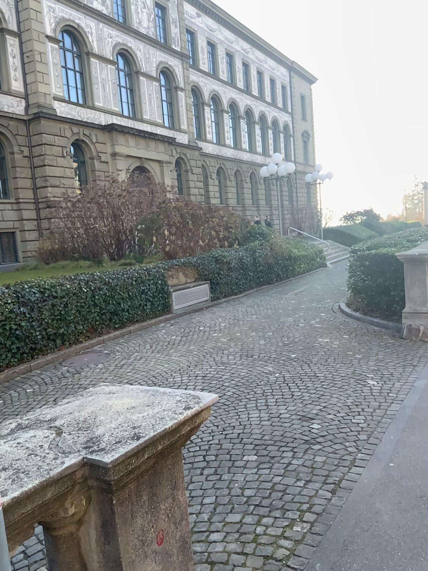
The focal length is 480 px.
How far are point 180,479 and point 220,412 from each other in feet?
10.7

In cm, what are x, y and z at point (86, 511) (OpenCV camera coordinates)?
(-34, 63, 130)

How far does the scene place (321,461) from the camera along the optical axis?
3455 mm

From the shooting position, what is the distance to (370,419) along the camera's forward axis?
4.16 metres

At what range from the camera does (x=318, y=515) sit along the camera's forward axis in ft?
9.09

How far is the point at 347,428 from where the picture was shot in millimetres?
4016

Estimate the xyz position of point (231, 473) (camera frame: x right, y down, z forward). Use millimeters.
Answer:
(136, 1397, 3434)

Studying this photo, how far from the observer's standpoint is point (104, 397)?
1575 mm

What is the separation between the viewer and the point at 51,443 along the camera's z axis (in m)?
1.22

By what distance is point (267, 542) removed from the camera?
254 cm

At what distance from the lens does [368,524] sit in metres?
2.65

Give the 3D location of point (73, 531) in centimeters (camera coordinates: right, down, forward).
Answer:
(-39, 70, 132)

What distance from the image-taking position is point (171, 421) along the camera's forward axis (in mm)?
1381

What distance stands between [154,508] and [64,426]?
38 centimetres
